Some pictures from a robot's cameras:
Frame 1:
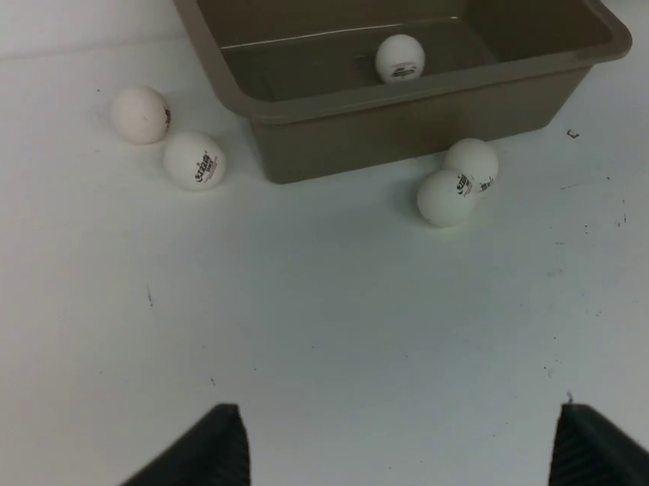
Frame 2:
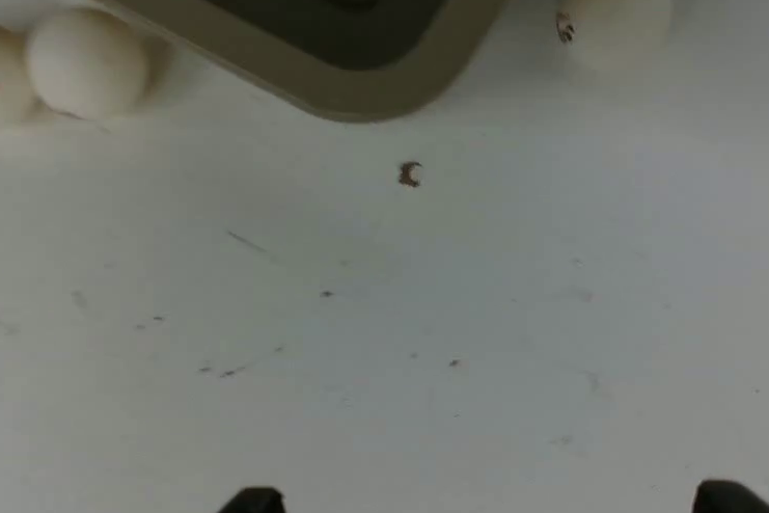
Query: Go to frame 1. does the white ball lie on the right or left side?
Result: left
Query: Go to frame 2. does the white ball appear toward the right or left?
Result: left
